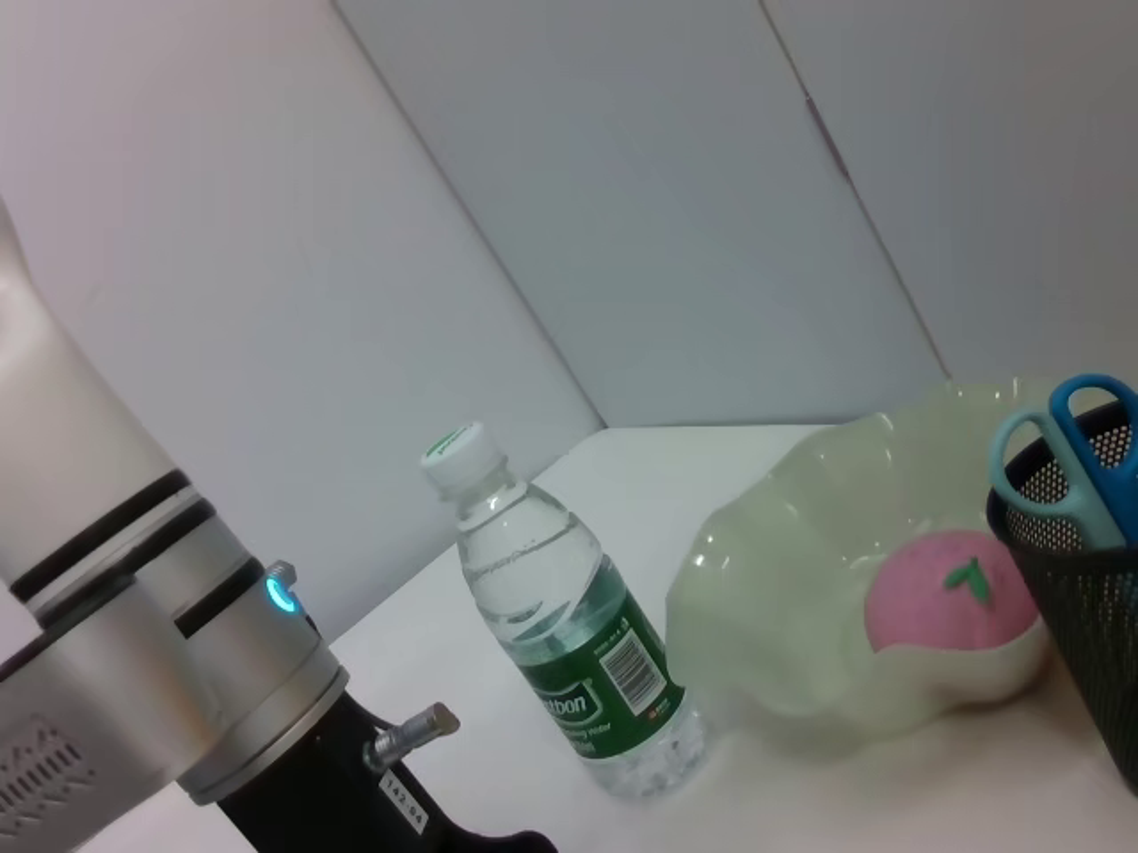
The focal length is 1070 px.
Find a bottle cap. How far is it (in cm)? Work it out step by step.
Position in the image: (464, 454)
Edges: (430, 479), (491, 439)
Span in the image = √((491 - 430)² + (479 - 439)²) = 73 px
Physical span ≈ 3.0 cm
Distance = focal length × physical span / span in the image = 1070 × 3.0 / 73 = 44.0 cm
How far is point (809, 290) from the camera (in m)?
0.655
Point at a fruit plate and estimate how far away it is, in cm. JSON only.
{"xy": [779, 567], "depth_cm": 52.6}
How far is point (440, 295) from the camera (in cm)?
91.6
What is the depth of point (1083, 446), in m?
0.325
